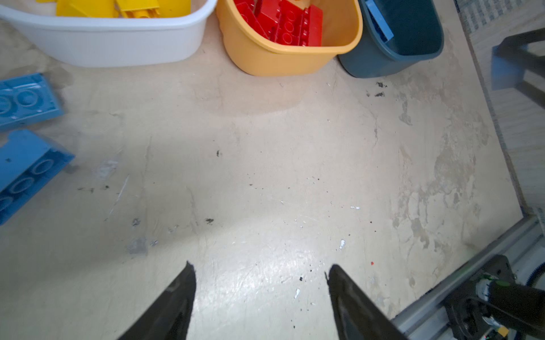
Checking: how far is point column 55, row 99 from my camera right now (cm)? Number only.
15.4
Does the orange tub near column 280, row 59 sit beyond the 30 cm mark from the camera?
No
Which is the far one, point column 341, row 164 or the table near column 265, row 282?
point column 341, row 164
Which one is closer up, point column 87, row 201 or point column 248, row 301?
point column 87, row 201
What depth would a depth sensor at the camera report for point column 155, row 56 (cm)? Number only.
17.4
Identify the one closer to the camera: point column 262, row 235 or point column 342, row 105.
point column 262, row 235
